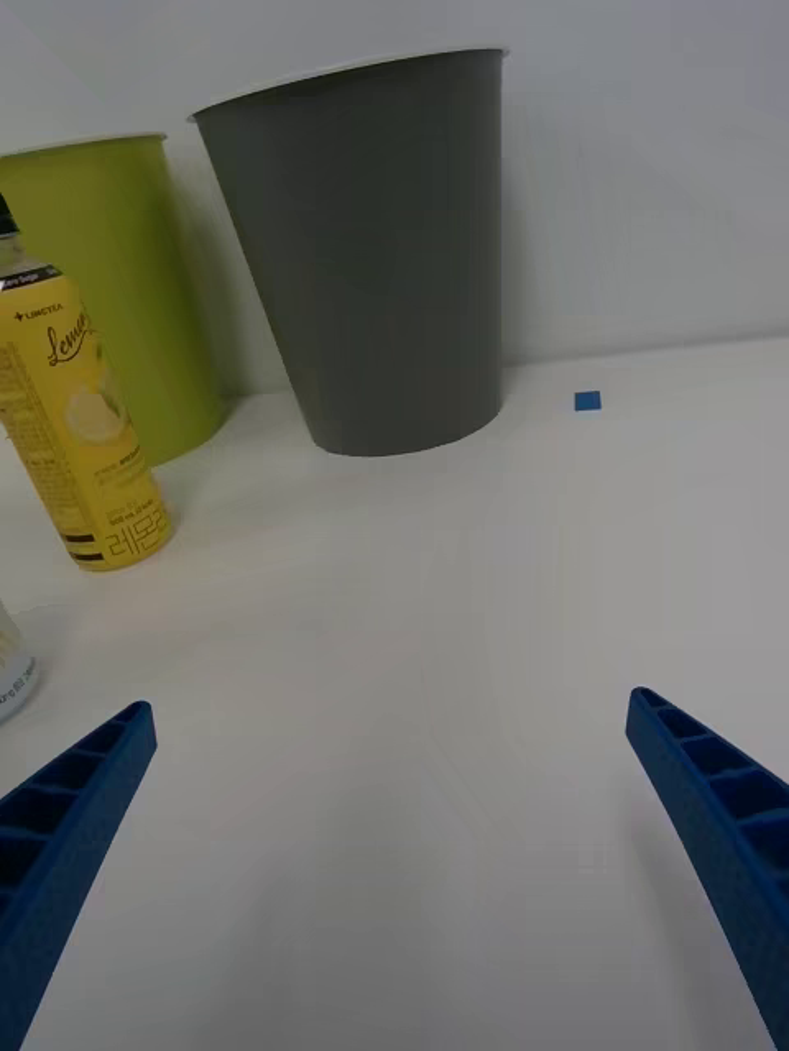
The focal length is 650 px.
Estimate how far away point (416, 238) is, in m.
0.39
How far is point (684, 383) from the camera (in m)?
0.49
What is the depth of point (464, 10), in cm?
46.3
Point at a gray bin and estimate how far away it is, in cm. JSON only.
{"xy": [370, 235], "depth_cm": 38.3}
